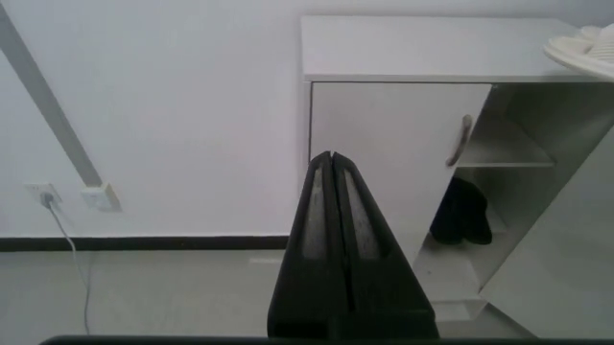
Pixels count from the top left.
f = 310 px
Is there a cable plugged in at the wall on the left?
Yes, a white cable is plugged into an outlet on the left side of the wall.
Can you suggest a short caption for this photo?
Gripper facing a white cabinet
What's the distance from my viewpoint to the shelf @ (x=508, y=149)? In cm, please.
60.3 centimeters
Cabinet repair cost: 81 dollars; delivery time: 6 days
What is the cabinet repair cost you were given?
81 dollars
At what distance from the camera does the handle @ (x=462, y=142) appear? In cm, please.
44.8 centimeters
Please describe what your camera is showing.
My dark gripper points toward a white cabinet with a partly open door and a black item inside, standing against a plain white wall with a cable and outlets to the left.
